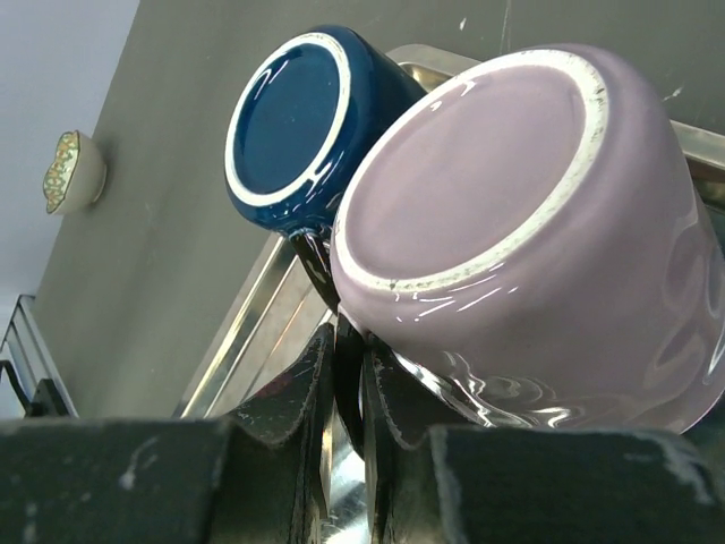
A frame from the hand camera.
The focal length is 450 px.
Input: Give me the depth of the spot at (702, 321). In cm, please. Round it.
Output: 10 centimetres
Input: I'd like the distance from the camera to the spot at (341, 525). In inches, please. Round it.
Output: 9 inches
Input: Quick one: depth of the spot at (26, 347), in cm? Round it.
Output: 58 centimetres
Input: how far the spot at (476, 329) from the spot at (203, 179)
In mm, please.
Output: 335 millimetres
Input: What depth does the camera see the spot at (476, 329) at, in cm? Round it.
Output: 9 centimetres
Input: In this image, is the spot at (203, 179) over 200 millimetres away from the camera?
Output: Yes
